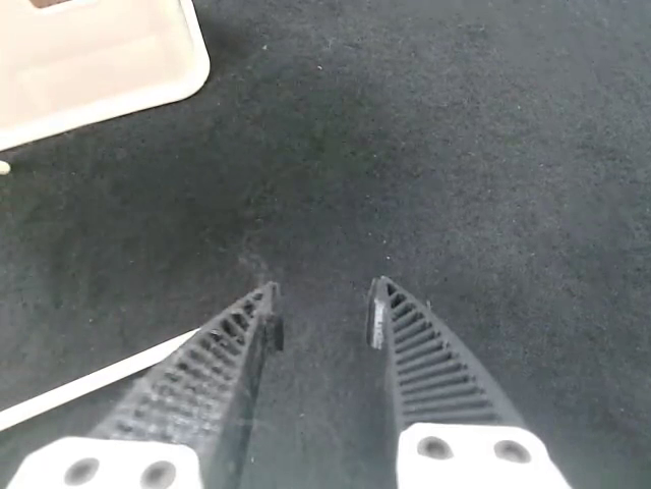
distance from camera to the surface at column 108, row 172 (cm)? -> 20.2
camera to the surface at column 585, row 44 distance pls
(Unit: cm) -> 21.5
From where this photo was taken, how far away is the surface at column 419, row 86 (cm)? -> 21.1
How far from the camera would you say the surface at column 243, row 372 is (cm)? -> 9.4
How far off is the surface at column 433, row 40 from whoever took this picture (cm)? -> 22.0
